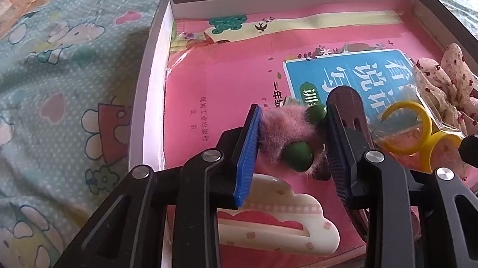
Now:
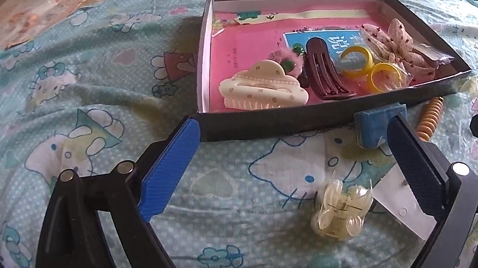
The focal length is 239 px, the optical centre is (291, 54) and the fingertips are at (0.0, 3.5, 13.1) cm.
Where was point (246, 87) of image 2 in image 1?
[224, 227]
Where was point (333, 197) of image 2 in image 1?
out of view
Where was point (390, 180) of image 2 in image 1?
out of view
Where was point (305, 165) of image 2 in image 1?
out of view
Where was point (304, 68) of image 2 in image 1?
[323, 146]
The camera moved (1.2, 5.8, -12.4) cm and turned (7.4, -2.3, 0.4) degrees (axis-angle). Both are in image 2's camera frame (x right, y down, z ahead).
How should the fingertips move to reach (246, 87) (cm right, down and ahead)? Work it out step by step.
Same point in image 1: (224, 227)
Lens distortion: too large to triangulate
Depth by eye ≈ 19.6 cm
Right of the camera = (x - centre x) * depth / focal length = (246 - 291) * 19.6 / 239 = -3.7 cm
Down from the camera = (y - centre y) * depth / focal length = (87 - 54) * 19.6 / 239 = 2.7 cm
From the fingertips = (right, down, depth) - fingertips = (-3.7, 2.7, 19.6) - (0.0, 3.5, 13.1) = (-3.7, -0.8, 6.5) cm
Would the fingertips close on that exact spot? no
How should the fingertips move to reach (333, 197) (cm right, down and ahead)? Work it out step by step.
Same point in image 1: out of view, so can't triangulate
Depth by eye ≈ 13.3 cm
Right of the camera ≈ 2.7 cm
Down from the camera ≈ 9.3 cm
From the fingertips = (right, down, depth) - fingertips = (2.7, 9.3, 13.3) - (0.0, 3.5, 13.1) = (2.7, 5.8, 0.2) cm
Would the fingertips close on that exact spot? no
